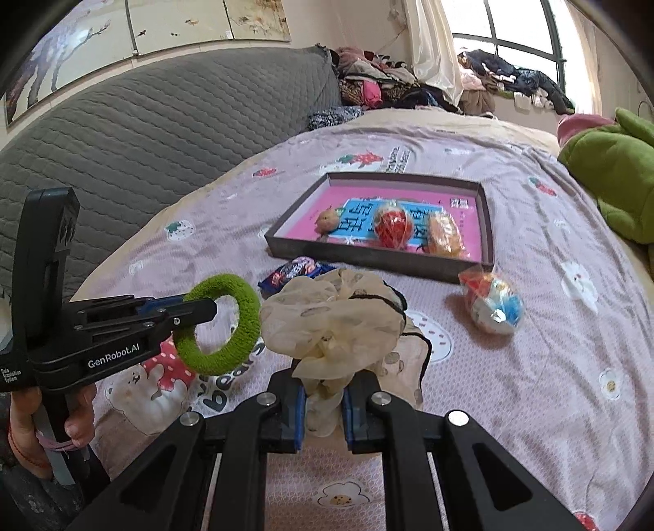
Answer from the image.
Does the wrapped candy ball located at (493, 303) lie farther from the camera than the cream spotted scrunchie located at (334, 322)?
Yep.
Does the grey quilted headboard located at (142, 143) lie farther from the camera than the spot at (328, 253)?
Yep.
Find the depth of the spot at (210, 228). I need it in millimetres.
461 mm.
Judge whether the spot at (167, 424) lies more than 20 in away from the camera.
Nope.
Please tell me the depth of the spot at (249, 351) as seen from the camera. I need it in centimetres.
16.1 cm.
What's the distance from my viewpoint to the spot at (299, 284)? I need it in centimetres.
12.1 cm.
